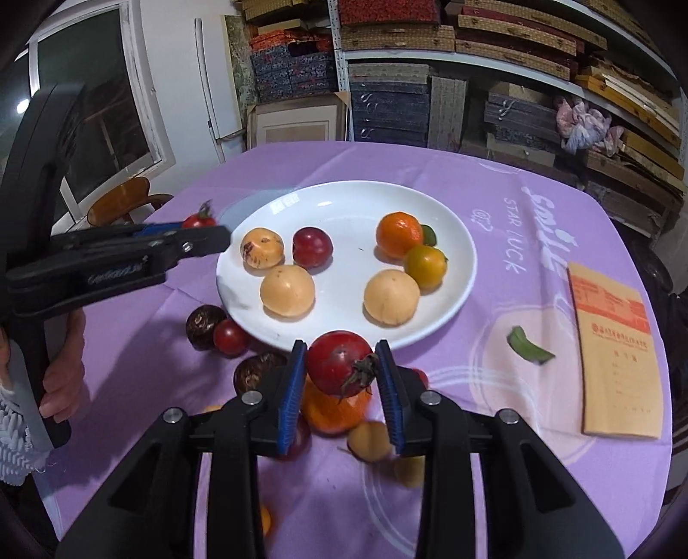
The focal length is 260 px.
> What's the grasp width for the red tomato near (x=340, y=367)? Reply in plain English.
Best guess: 30mm.
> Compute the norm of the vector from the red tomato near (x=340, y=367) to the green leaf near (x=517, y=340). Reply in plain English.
They're about 174mm apart.
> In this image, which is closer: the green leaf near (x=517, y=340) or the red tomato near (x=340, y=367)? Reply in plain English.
The red tomato is the nearer one.
